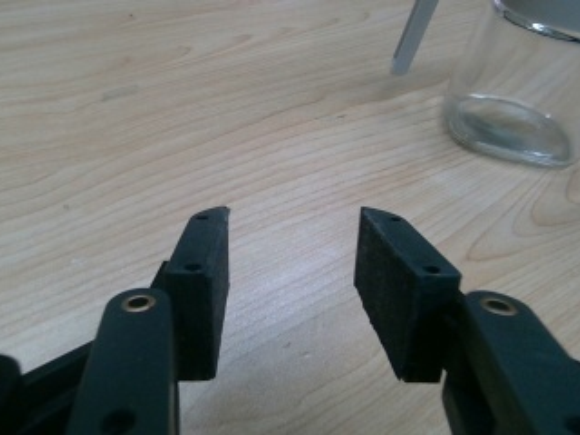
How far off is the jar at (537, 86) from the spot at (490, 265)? roughly 8.9 cm
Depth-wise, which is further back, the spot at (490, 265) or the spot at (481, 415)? the spot at (490, 265)
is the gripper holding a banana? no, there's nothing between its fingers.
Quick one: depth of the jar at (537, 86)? roughly 19.1 cm
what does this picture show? a black two-fingered gripper is open over a light wood-grain surface, with a clear glass container and a thin grey strip near the top right.
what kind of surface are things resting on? they're on a pale surface with a wood-grain pattern.
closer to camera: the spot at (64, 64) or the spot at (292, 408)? the spot at (292, 408)
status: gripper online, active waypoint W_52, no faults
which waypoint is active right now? the active waypoint is W_52.
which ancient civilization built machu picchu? the inca
